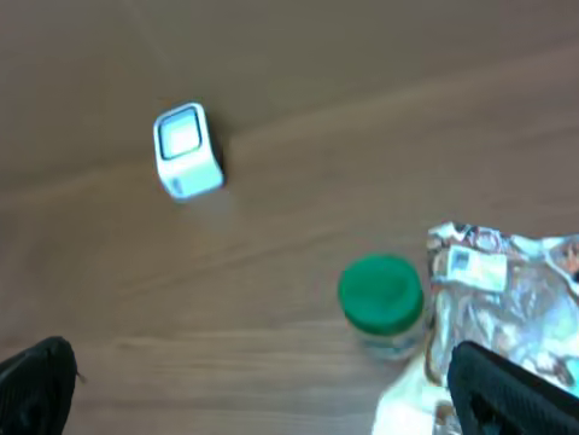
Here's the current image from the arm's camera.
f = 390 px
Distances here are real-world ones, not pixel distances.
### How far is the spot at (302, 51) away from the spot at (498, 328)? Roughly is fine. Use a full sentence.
The actual distance between the spot at (302, 51) and the spot at (498, 328) is close to 438 mm.

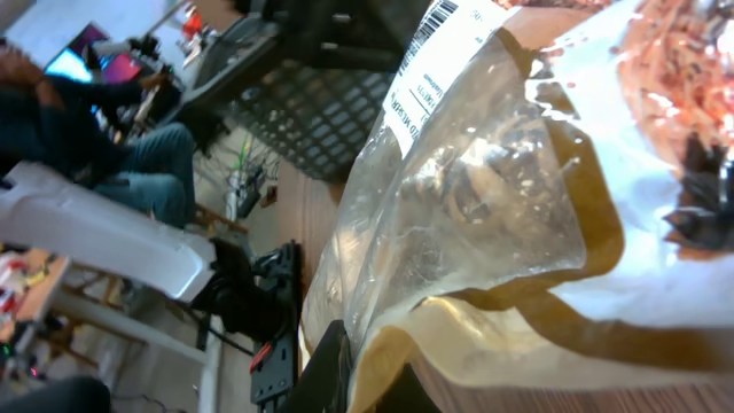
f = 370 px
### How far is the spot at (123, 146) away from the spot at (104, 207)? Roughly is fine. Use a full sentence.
The actual distance between the spot at (123, 146) and the spot at (104, 207) is close to 1895 mm.

